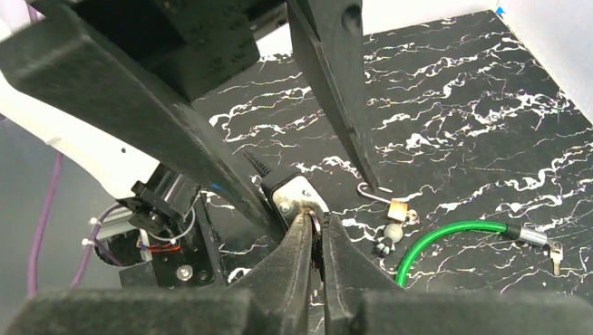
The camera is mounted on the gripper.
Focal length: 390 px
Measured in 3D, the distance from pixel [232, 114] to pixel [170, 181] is 0.247 meters.
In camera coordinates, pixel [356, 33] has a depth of 0.128 meters.
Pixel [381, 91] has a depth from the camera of 0.702 meters.
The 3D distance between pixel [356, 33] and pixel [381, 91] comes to 0.596 meters.
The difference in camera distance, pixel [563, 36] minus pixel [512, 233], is 0.163 meters.
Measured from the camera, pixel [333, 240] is 0.111 meters away.
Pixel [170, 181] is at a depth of 0.437 meters.
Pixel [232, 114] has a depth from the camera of 0.659 meters.
